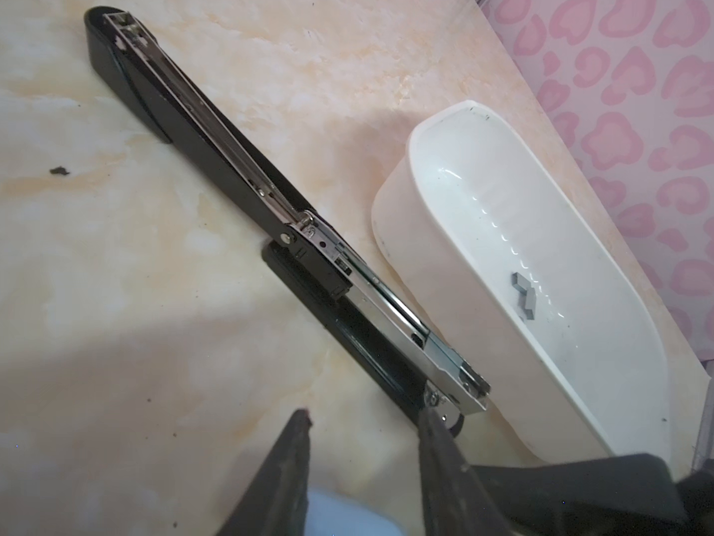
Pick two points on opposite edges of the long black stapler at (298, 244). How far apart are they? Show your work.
Actual span: about 28.2 cm
Endpoints: (84, 21), (463, 416)
Span in pixels = sqrt((463 - 84)^2 + (416 - 21)^2) = 547 px
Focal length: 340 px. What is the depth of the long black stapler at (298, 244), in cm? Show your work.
Distance = focal length * actual span / span in pixels = 340 * 28.2 / 547 = 17.5 cm
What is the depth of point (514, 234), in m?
0.32
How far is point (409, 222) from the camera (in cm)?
19.7
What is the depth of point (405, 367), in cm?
19.3
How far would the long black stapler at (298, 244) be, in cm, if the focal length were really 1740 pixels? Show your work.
Distance = focal length * actual span / span in pixels = 1740 * 28.2 / 547 = 89.7 cm
